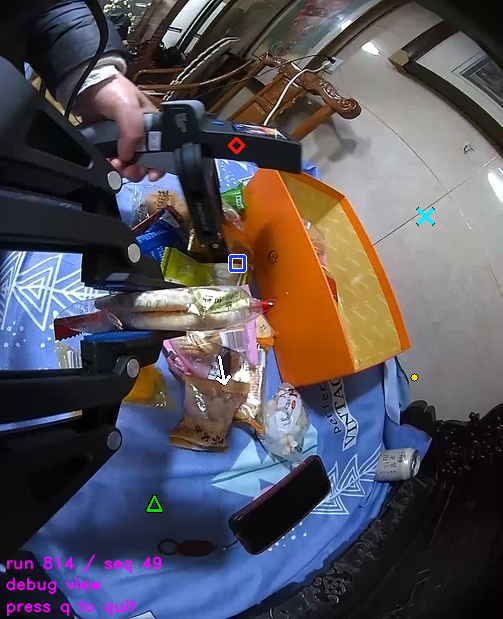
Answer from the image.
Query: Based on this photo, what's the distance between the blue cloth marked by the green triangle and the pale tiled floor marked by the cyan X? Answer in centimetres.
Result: That's roughly 68.0 cm.
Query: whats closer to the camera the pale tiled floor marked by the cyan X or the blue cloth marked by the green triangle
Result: the blue cloth
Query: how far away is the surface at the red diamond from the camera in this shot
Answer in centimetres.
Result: About 15.2 cm from the camera.
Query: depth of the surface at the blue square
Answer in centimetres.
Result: I'd say 27.6 cm.
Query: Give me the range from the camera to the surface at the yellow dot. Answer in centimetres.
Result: About 42.6 cm from the camera.
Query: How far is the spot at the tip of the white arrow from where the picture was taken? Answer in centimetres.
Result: That's 21.9 cm.
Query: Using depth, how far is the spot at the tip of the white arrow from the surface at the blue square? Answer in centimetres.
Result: 13.7 cm or so.
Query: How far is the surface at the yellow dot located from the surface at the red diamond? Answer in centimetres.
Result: 56.3 cm
